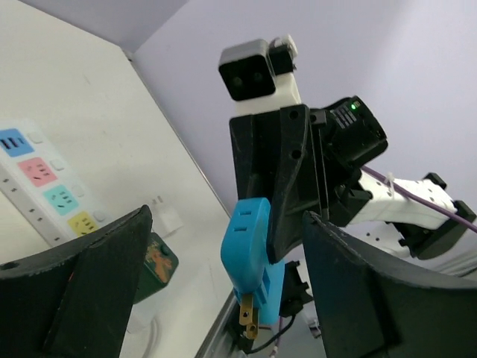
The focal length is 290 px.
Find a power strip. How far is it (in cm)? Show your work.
Position in the image: (39, 182)
Opposite edges: (15, 205), (66, 162)
Apparent span = √((66 - 15)² + (205 - 162)²) = 67 px
Actual span ≈ 8.0 cm
Depth = focal length · actual span / apparent span = 290 · 8.0 / 67 = 34.6 cm
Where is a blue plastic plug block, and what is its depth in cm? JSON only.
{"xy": [252, 274], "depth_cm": 14.6}
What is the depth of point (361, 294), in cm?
7.7
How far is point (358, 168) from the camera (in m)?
0.323
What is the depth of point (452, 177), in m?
0.732
